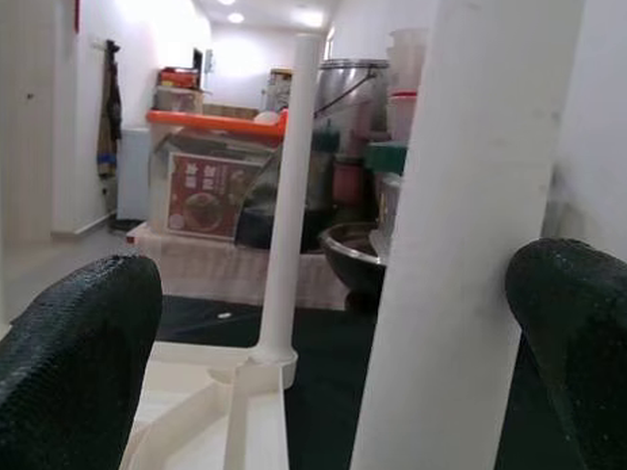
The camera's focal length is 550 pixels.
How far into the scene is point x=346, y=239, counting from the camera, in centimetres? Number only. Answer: 109.4
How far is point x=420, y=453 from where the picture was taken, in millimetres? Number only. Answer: 107
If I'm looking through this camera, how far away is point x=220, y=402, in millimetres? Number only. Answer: 550
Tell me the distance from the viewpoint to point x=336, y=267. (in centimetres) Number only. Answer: 102.8
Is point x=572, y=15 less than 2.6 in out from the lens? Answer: Nope
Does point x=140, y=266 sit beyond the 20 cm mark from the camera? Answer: Nope
